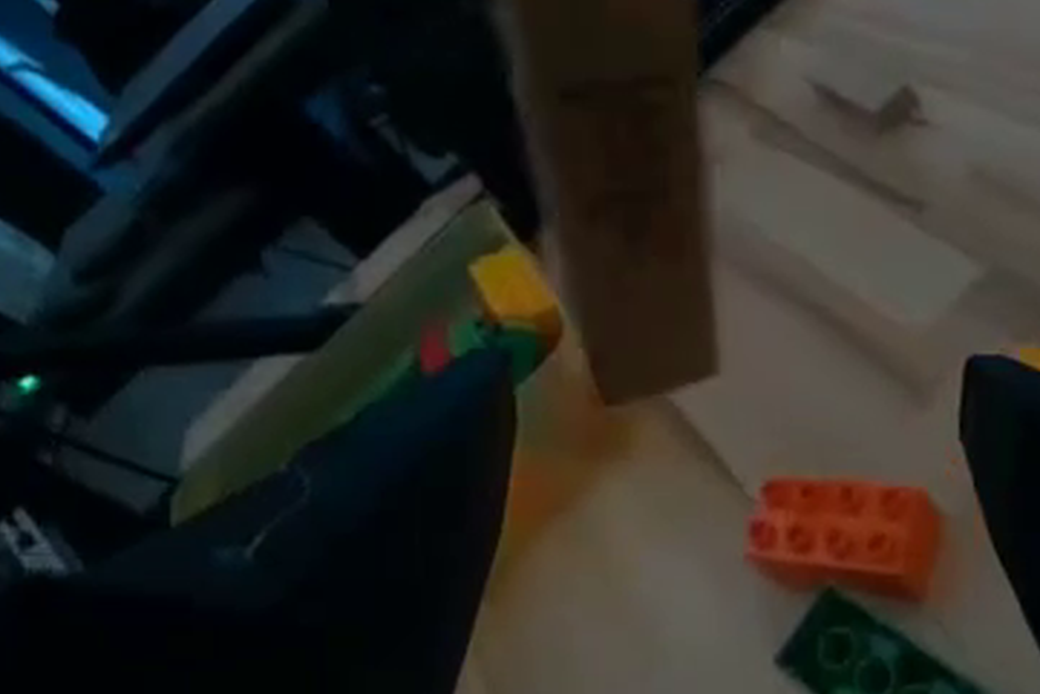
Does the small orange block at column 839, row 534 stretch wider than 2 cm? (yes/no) yes
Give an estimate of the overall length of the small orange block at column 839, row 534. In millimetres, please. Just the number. 65
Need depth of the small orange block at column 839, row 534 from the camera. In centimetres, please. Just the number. 31.8
